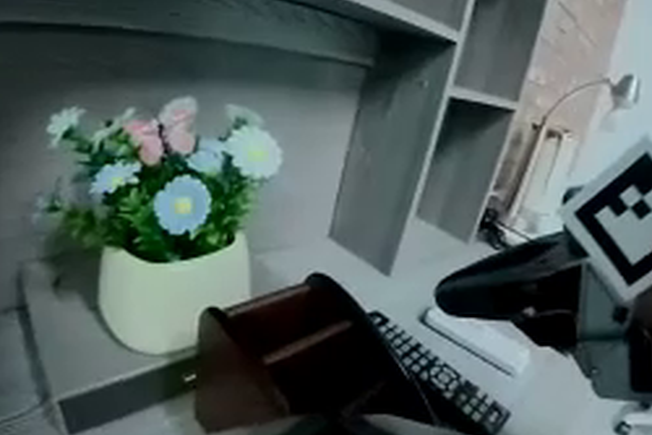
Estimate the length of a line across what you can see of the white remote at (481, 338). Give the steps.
Real span ≈ 13.7 cm
Opposite edges: (430, 307), (526, 365)
Span in the image = √((526 - 430)² + (365 - 307)²) = 112 px
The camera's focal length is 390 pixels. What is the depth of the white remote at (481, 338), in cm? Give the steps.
Depth = focal length · real span / span in the image = 390 · 13.7 / 112 = 47.7 cm
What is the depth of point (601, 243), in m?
0.19
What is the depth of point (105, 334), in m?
0.29
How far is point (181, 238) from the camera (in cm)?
27.2
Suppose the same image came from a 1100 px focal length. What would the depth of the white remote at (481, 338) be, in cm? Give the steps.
Depth = focal length · real span / span in the image = 1100 · 13.7 / 112 = 134.6 cm
